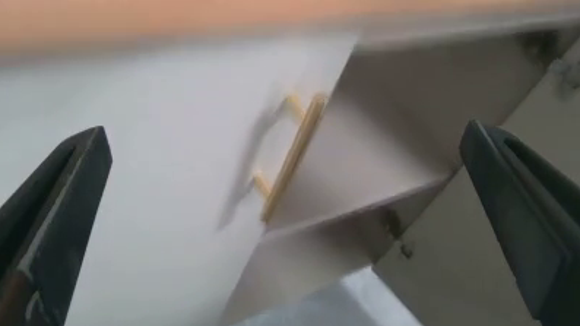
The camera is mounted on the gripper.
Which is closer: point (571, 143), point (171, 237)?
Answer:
point (171, 237)
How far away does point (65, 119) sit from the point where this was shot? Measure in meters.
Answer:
0.229 meters
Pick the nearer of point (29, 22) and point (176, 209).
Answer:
point (29, 22)
